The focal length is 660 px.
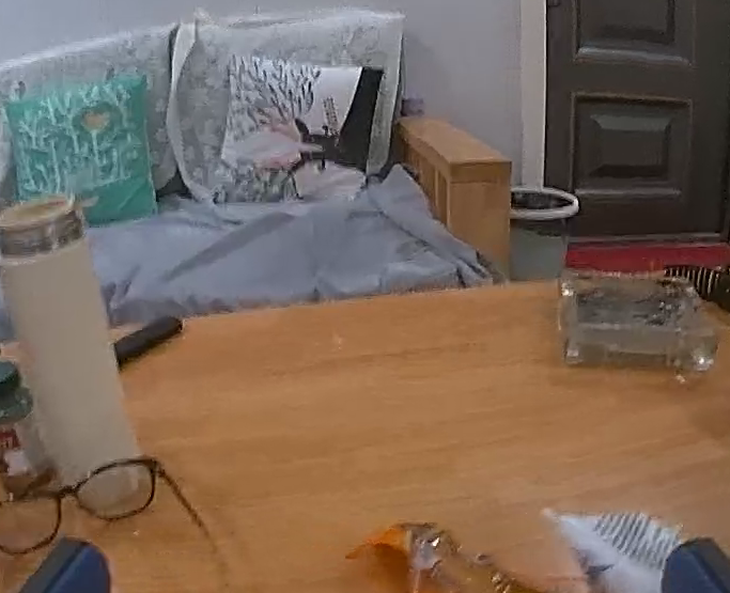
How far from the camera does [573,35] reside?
2020 mm

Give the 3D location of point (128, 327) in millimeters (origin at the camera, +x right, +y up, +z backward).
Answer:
(-265, -32, -704)

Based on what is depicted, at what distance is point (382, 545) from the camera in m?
0.383

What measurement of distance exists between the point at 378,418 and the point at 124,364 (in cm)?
27.7

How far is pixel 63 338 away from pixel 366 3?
5.213 feet

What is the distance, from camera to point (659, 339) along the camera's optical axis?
1.827ft

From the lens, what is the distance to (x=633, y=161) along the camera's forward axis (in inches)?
87.33

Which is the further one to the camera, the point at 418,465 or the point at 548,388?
the point at 548,388

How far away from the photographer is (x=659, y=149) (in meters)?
2.212

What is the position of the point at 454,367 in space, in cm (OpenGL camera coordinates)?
(8.2, -6.4, -59.5)

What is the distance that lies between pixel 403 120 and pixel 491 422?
1.363 meters

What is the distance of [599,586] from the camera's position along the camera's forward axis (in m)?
0.275

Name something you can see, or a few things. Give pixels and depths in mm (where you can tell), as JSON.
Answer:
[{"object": "tall cream flask", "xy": [65, 336], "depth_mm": 386}, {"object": "orange-ended clear packet", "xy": [445, 560]}, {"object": "round wooden table", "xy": [348, 410], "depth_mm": 534}, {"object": "glass ashtray", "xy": [642, 325]}, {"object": "white bag", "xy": [616, 555], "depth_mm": 277}]

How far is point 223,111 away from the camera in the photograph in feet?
5.295

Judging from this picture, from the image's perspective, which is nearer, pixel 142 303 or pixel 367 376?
pixel 367 376

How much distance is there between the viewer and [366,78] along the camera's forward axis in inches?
63.35

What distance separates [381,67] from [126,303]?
920 mm

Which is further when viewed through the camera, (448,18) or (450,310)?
(448,18)
